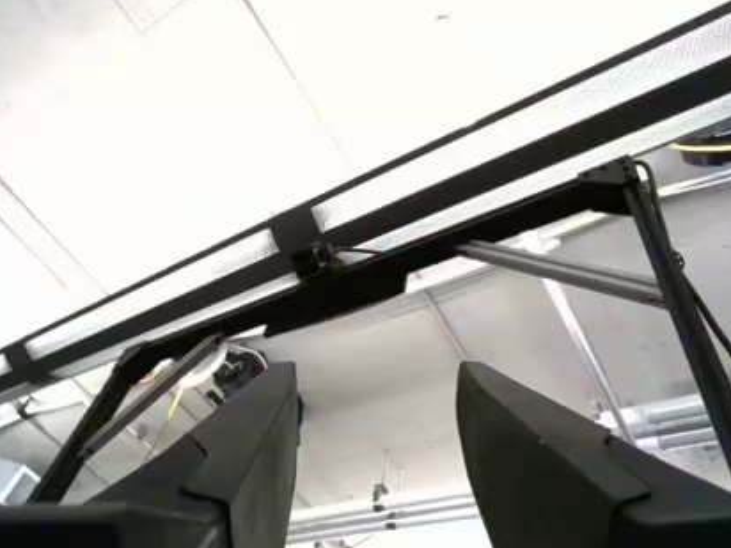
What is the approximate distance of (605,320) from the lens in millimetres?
2064

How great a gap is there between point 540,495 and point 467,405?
0.025 meters

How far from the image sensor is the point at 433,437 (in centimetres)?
236.3

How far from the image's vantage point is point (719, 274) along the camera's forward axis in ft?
5.837

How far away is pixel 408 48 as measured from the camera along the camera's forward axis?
1.376 metres

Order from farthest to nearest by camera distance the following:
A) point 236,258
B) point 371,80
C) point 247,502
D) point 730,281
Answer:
point 730,281 > point 371,80 > point 236,258 > point 247,502

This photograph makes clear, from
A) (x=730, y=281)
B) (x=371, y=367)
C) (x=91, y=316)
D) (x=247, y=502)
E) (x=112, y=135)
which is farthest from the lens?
(x=371, y=367)

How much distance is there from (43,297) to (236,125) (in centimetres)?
92.4

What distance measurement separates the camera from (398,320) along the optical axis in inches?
85.22

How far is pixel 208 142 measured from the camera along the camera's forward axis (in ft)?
5.120

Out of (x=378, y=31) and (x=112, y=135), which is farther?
(x=112, y=135)

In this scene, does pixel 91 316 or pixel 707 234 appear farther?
pixel 707 234

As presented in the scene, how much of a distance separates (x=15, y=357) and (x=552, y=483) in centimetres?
169.4

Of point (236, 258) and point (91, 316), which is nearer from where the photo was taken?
point (236, 258)

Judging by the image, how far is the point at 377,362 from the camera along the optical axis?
88.64 inches

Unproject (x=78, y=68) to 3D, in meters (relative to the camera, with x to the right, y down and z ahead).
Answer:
(-0.770, -0.553, 1.502)

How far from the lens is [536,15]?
1.308m

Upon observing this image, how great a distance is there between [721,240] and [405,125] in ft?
3.327

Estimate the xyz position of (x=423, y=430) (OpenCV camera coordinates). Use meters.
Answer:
(0.233, 0.640, 2.356)

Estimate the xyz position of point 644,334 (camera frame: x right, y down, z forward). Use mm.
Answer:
(974, 212, 2063)

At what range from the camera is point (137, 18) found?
1.431 meters

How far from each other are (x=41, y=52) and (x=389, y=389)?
1.638 m

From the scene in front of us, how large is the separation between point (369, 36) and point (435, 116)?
24.7cm
